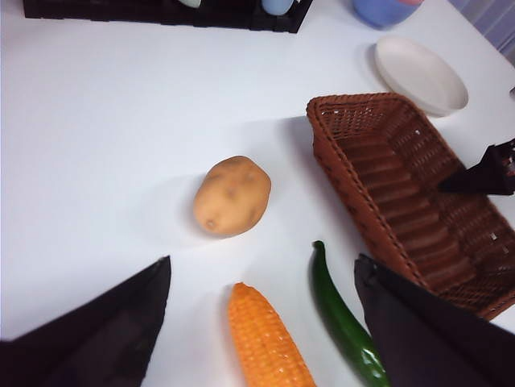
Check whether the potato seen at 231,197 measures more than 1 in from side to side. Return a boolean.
True
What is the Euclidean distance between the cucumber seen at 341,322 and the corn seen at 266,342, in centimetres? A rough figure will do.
About 9 cm.
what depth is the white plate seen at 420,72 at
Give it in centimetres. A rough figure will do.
About 71 cm.
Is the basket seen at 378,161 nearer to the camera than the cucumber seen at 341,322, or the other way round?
The cucumber.
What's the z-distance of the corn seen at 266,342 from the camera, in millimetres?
About 269 mm.
